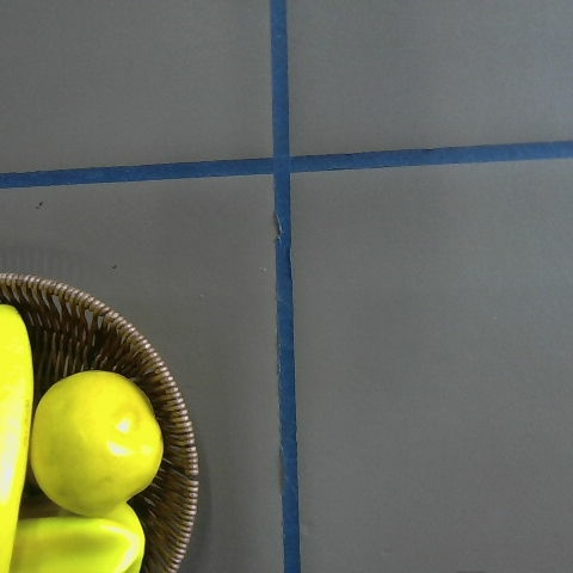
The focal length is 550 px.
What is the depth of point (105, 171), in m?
0.359
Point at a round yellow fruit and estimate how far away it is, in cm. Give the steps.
Position in the image: (96, 441)
Endpoints: (96, 371), (96, 516)
Span in pixels = 516 − 371 = 145 px
True span ≈ 7.5 cm
Distance from the camera = focal length × true span / span in pixels = 550 × 7.5 / 145 = 28.4 cm
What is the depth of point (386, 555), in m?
0.343
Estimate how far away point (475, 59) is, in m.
0.333
